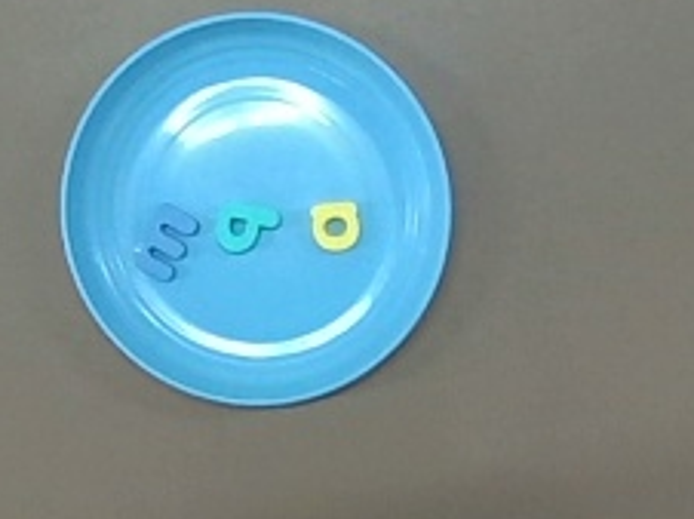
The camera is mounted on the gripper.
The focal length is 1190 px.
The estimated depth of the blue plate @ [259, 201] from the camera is 62.1 cm.
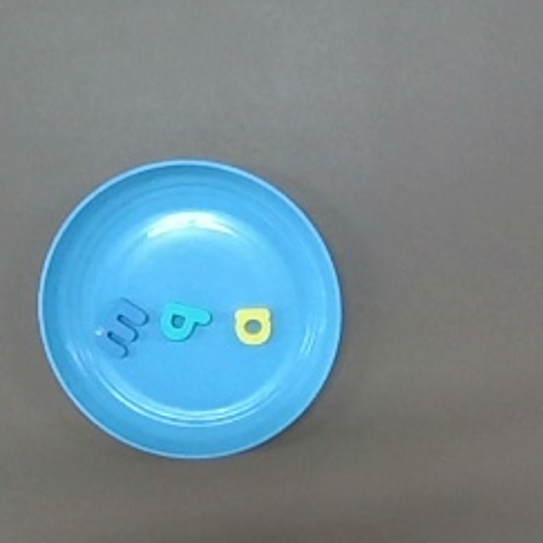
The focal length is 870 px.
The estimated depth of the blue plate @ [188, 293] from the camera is 58.8 cm.
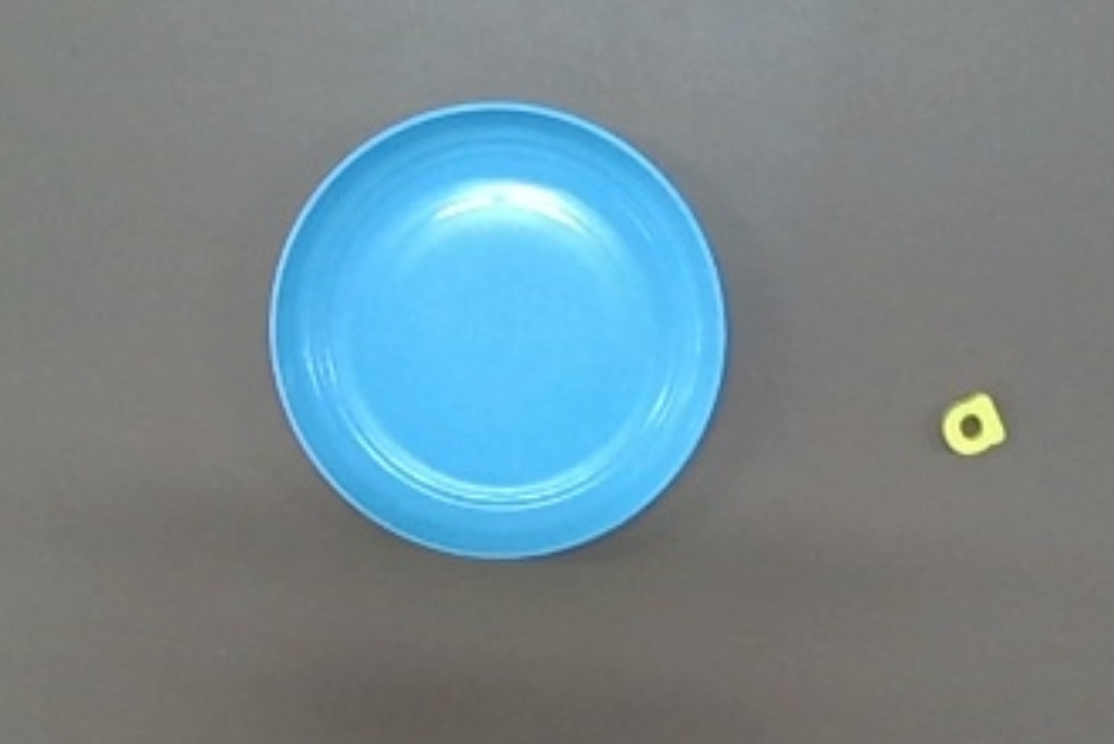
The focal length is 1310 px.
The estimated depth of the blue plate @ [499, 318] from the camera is 58.4 cm.
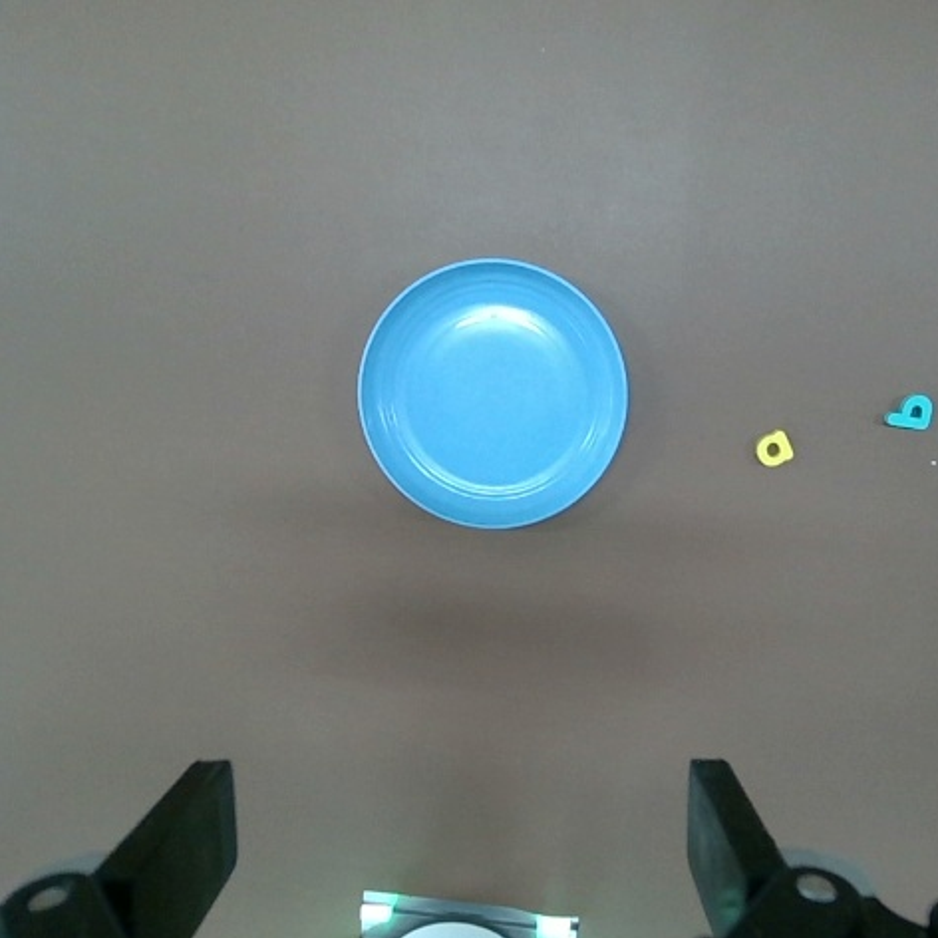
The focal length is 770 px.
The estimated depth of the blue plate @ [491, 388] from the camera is 58.3 cm.
